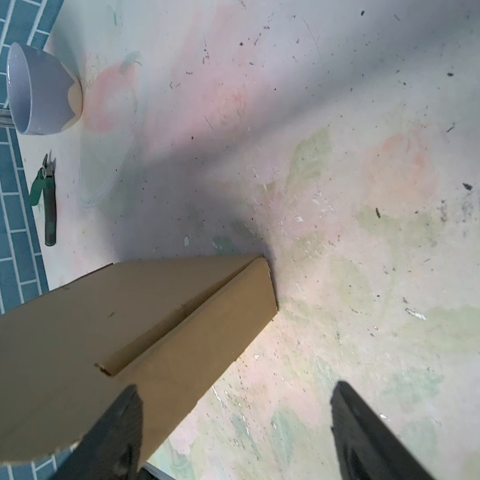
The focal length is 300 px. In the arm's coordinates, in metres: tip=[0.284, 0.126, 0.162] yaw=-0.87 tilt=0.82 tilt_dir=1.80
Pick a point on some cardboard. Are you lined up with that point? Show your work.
Cardboard: at (153, 326)
Going straight down, the gripper lands at: (381, 286)
Gap right in the image ~ -0.092 m
Gap up in the image ~ -0.016 m
Image right, in the arm's axes = (cos(yaw), sin(yaw)) = (cos(-0.87), sin(-0.87)) = (0.645, -0.764)
Image up, in the arm's axes = (-sin(yaw), cos(yaw)) = (0.764, 0.645)
Move = gap right * image right + gap up * image up = -0.092 * (0.645, -0.764) + (-0.016) * (0.764, 0.645) = (-0.072, 0.060) m
Goal = tip + move = (0.284, 0.126) + (-0.072, 0.060) = (0.212, 0.186) m
Distance to move = sqrt((-0.072)**2 + 0.060**2) = 0.094 m
Lined up (within 0.02 m)? 0.094 >= 0.02, so no
